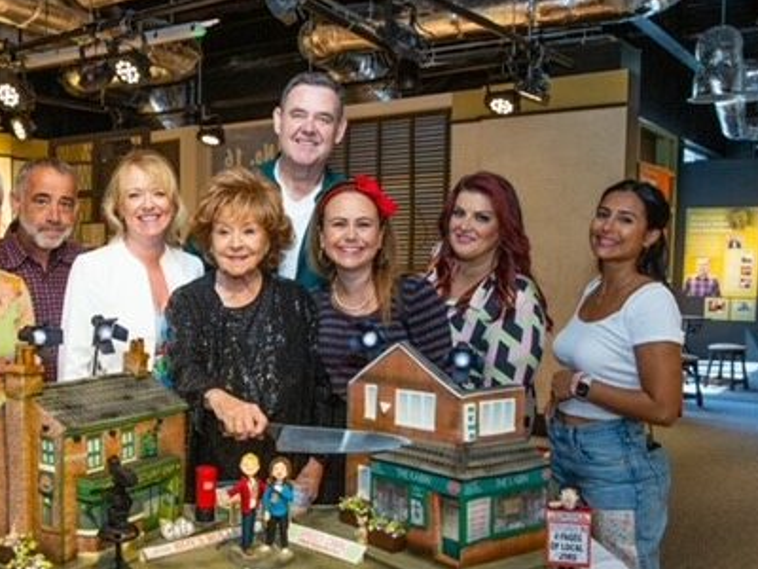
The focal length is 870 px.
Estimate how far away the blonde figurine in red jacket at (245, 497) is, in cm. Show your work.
Endpoints: (245, 453), (245, 556)
True span ~ 19.0 cm
Span in pixels = 556 - 453 = 103 px
Distance from the camera = focal length * true span / span in pixels = 870 * 19.0 / 103 = 160.5 cm
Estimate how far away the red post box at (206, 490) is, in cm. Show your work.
Endpoints: (206, 464), (206, 523)
True span ~ 11.8 cm
Span in pixels = 523 - 464 = 59 px
Distance from the camera = focal length * true span / span in pixels = 870 * 11.8 / 59 = 174.0 cm
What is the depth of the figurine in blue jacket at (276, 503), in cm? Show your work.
Endpoints: (283, 457), (278, 557)
True span ~ 18.6 cm
Span in pixels = sqrt((283 - 278)**2 + (557 - 457)**2) = 100 px
Distance from the camera = focal length * true span / span in pixels = 870 * 18.6 / 100 = 161.8 cm
